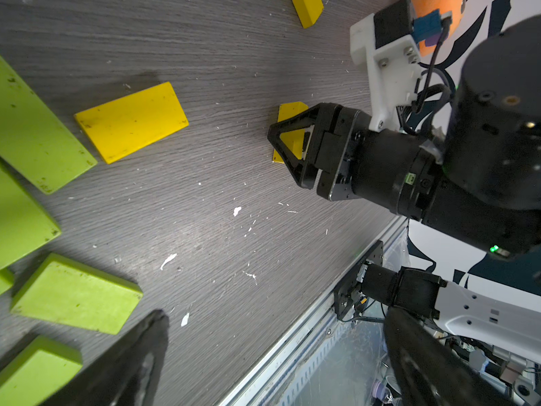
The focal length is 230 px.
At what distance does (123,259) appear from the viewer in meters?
0.170

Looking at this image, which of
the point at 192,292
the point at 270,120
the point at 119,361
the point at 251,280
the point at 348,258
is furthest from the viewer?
the point at 348,258

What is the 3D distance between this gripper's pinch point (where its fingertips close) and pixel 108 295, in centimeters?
12.5

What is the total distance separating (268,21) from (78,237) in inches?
9.45

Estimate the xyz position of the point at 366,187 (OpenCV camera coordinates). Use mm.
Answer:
(74, -12, 173)

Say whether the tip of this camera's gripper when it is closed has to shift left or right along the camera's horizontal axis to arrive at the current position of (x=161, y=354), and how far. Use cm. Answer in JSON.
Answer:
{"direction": "left", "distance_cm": 4.6}

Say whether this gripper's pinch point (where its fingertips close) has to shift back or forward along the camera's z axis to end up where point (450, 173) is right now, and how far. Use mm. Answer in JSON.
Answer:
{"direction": "forward", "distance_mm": 21}

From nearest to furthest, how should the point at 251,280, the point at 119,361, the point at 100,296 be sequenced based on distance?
1. the point at 119,361
2. the point at 100,296
3. the point at 251,280

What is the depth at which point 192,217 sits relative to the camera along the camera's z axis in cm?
20.2

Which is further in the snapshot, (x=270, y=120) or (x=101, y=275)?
(x=270, y=120)

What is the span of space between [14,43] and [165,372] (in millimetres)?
242

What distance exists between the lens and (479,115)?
0.088m

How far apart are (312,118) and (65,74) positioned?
6.58 inches

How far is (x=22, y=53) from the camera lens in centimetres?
11.9

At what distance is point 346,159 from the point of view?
167 mm

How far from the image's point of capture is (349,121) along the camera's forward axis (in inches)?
6.30

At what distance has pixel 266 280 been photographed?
286 mm

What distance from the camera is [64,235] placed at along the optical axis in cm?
14.5

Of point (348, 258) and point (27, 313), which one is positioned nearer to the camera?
point (27, 313)

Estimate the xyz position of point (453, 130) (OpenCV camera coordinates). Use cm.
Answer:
(8.6, -3.2, 10.5)

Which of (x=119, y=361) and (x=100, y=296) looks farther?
(x=100, y=296)

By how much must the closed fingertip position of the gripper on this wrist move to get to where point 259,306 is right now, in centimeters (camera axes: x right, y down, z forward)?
(-1.4, 7.2, 18.8)

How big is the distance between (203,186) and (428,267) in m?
0.748

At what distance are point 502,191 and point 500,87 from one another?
4.5cm

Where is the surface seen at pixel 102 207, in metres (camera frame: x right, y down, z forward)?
(-0.114, 0.003, 0.156)

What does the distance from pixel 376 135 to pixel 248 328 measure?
0.241m

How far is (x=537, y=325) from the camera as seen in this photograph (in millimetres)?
276
